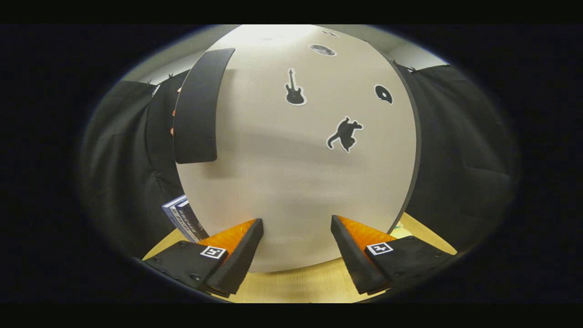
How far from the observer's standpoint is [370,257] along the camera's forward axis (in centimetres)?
7.0

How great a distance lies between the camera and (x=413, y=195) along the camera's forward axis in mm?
806

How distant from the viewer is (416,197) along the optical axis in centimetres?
78.9

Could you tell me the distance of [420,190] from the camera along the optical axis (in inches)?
30.19

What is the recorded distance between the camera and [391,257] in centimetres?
6.0

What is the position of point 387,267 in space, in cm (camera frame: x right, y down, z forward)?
(5.1, 6.1, 5.2)

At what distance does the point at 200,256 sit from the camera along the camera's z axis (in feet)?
0.206

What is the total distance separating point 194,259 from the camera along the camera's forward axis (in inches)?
2.26

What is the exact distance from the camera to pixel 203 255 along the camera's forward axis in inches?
2.54

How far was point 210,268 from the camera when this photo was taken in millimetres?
53
